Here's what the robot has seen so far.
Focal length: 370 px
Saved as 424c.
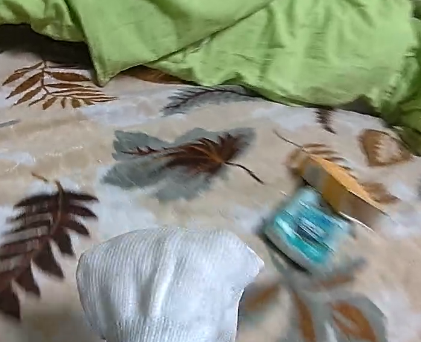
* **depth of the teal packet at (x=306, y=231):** 292 mm
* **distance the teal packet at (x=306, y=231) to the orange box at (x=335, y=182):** 57 mm
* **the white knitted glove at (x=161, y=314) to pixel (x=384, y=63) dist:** 631 mm
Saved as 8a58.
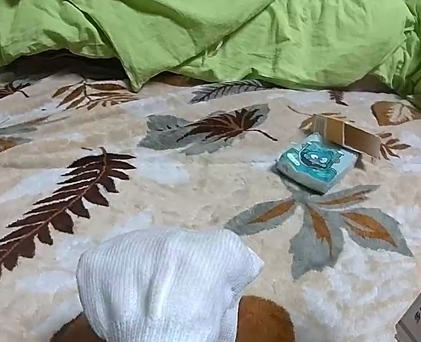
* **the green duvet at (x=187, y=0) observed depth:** 545 mm
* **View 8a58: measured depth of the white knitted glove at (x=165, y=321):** 86 mm
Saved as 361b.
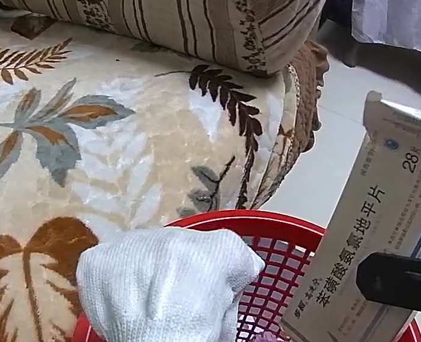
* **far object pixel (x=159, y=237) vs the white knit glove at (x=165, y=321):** Pixel (x=159, y=237)
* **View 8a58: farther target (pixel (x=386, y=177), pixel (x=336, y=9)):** Pixel (x=336, y=9)
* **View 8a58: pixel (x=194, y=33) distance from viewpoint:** 551 mm
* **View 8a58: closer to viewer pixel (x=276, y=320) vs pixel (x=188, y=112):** Pixel (x=276, y=320)
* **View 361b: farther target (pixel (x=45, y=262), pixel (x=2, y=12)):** Pixel (x=2, y=12)
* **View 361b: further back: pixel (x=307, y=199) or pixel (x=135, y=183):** Pixel (x=307, y=199)
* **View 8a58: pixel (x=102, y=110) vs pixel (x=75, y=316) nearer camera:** Pixel (x=75, y=316)
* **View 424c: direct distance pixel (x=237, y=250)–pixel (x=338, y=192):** 223 mm
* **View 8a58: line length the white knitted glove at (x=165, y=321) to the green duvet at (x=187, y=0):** 554 mm
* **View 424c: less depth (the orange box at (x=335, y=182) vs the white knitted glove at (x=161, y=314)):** The white knitted glove
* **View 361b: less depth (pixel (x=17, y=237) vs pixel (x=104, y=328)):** Pixel (x=104, y=328)
